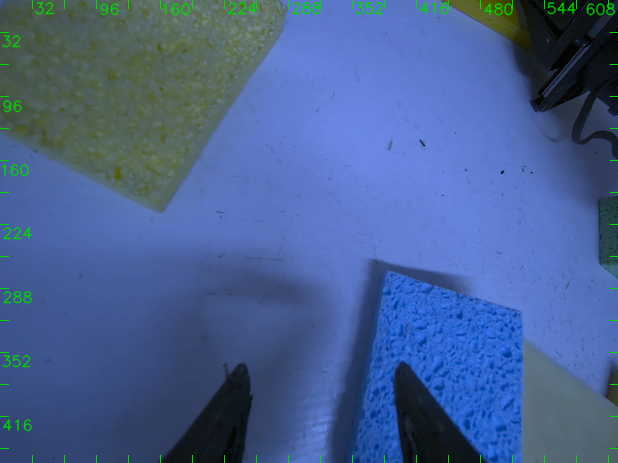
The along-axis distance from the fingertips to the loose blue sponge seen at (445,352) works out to 1.0 inches.
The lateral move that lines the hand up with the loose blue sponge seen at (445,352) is 2.5 inches to the right.
